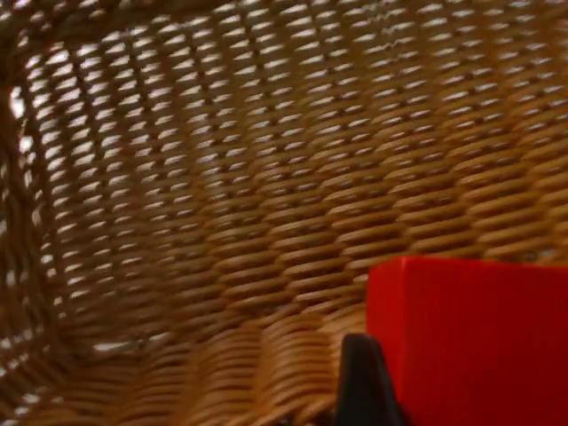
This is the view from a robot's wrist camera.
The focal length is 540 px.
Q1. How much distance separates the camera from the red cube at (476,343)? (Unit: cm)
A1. 9.6

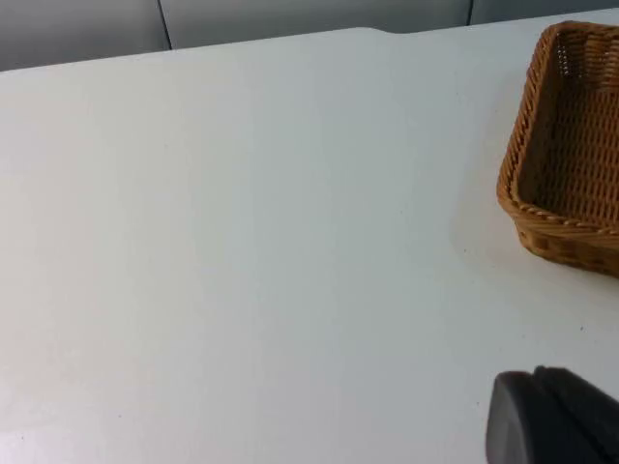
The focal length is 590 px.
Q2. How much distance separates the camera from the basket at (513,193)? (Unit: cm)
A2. 47.7

